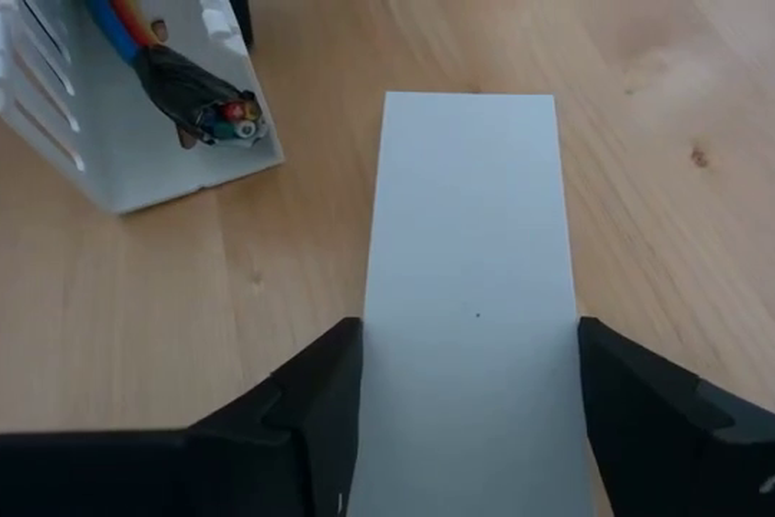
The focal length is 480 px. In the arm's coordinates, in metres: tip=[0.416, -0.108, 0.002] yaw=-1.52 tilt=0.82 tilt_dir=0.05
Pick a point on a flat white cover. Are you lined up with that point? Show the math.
Flat white cover: at (472, 260)
Spot straight below the gripper: (466, 344)
Gap right in the picture ~ 0.003 m
Gap up in the picture ~ 0.022 m
Picture right, in the arm's axes = (cos(yaw), sin(yaw)) = (cos(-1.52), sin(-1.52)) = (0.051, -0.999)
Picture up, in the arm's axes = (-sin(yaw), cos(yaw)) = (0.999, 0.051)
Move = gap right * picture right + gap up * picture up = 0.003 * (0.051, -0.999) + 0.022 * (0.999, 0.051) = (0.022, -0.002) m
New position = tip + move = (0.416, -0.108) + (0.022, -0.002) = (0.438, -0.110) m
Distance to move = sqrt(0.022**2 + (-0.002)**2) = 0.022 m
Lined up (within 0.02 m)? 0.022 >= 0.02, so no
